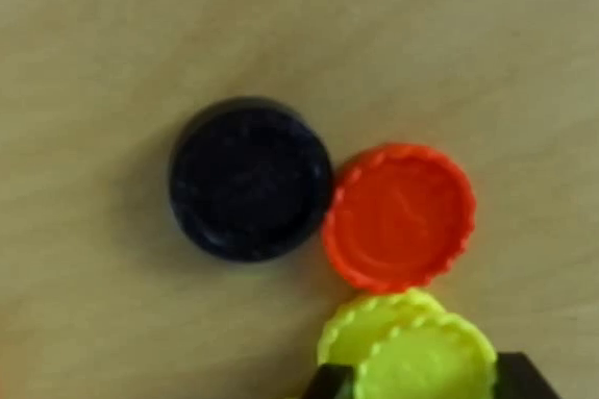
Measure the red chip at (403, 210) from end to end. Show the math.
Actual span ≈ 3.3 cm
Endpoints: (375, 293), (425, 146)
Span in pixels = √((425 − 375)² + (293 − 146)²) = 155 px
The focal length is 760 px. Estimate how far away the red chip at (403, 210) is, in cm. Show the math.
Distance from the camera = focal length × actual span ÷ span in pixels = 760 × 3.3 ÷ 155 = 16.2 cm
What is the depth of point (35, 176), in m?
0.146
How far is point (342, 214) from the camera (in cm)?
15.6
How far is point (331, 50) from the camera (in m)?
0.143
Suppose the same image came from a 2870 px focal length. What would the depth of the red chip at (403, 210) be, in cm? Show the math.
Distance from the camera = focal length × actual span ÷ span in pixels = 2870 × 3.3 ÷ 155 = 61.1 cm
